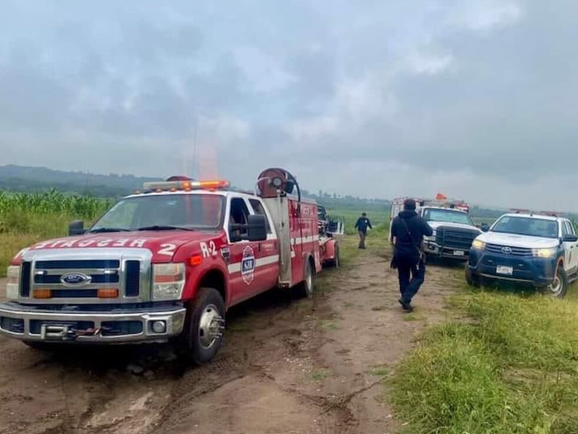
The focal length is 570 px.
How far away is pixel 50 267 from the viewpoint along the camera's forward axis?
5703mm

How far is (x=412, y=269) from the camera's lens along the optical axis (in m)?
9.29

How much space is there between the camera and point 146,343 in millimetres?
5535

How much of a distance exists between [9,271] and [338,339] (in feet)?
12.9

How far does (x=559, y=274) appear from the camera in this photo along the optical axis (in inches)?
466

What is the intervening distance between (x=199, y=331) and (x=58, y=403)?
1.51 meters

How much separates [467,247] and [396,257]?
8648 mm

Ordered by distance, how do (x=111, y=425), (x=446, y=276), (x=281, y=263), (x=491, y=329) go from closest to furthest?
1. (x=111, y=425)
2. (x=491, y=329)
3. (x=281, y=263)
4. (x=446, y=276)

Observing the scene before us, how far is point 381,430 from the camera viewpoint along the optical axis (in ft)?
14.7

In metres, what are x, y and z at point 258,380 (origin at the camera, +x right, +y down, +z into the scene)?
(-0.31, 1.65, 5.81)

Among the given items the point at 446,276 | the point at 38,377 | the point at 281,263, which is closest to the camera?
the point at 38,377

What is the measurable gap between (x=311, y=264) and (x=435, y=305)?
8.10 feet

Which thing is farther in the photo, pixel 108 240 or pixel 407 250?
pixel 407 250

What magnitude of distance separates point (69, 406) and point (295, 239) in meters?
5.11

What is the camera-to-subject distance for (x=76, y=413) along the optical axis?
4967 mm

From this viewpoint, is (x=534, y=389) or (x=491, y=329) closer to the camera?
(x=534, y=389)

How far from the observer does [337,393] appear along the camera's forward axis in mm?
5367

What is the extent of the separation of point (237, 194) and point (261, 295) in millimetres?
3201

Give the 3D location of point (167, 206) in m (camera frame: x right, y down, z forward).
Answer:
(-1.60, -0.13, 7.56)

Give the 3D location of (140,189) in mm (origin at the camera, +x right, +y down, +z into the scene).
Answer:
(-2266, -424, 8760)

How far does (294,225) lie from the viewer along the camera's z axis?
9562 millimetres

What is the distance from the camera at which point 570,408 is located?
188 inches
